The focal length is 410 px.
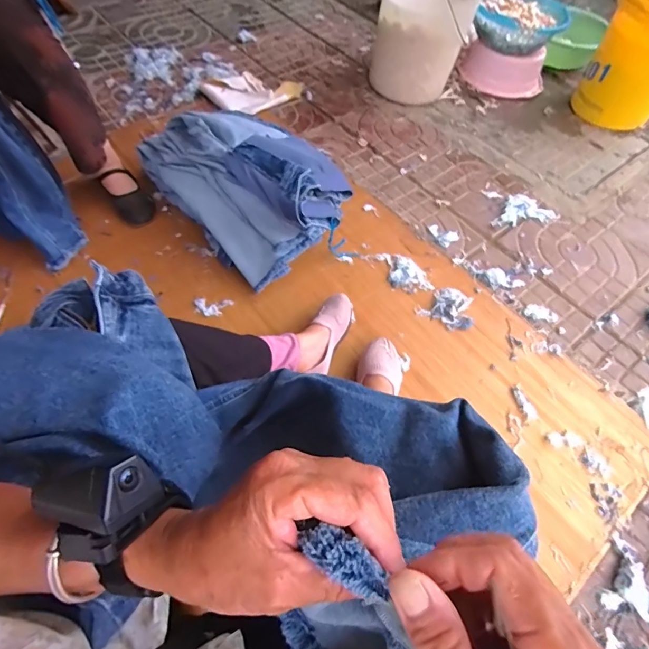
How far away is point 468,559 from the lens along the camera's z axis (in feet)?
0.560

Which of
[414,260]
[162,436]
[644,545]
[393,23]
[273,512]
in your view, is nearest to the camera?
[273,512]

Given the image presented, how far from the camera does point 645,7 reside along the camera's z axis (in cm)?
134.7

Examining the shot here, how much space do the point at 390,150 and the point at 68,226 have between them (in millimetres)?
973

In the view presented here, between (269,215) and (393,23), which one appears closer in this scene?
(269,215)

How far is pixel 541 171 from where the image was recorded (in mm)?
1344

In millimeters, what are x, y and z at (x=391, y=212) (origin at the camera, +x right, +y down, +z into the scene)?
(183, -308, 1145)

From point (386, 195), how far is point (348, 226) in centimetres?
19.3

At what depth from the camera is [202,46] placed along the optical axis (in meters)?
1.887

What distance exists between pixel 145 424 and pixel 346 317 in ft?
1.684

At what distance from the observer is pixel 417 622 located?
158 millimetres

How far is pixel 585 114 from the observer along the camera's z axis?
5.103 feet

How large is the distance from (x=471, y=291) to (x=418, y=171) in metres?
0.499

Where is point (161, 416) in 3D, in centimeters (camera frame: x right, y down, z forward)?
(-15.8, 8.9, 39.2)

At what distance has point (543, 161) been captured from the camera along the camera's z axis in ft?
4.574

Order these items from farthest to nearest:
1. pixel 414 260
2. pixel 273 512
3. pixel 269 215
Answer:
1. pixel 414 260
2. pixel 269 215
3. pixel 273 512

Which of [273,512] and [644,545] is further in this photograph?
[644,545]

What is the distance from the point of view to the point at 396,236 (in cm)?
107.5

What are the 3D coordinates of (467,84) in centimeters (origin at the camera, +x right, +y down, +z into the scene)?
(58.3, -98.2, 171.7)

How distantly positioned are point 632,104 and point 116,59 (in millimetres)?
2108

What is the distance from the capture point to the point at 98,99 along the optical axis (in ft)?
5.467

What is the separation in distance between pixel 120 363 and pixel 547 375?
819 mm

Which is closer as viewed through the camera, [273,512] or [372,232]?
[273,512]
